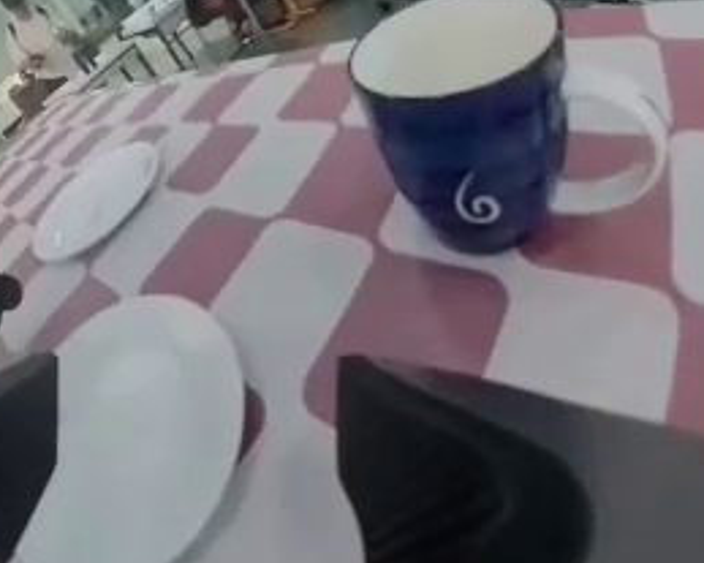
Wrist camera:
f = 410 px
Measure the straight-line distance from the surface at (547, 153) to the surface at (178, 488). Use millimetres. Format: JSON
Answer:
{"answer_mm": 186}
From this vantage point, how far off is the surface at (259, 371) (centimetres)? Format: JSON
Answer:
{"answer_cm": 19.5}
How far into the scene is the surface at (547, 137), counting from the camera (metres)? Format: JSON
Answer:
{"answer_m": 0.135}
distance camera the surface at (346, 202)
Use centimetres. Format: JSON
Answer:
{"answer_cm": 24.0}
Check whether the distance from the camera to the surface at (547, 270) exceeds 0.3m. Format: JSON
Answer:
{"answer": false}
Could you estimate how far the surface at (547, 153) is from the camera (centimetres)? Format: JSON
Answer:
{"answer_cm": 14.1}
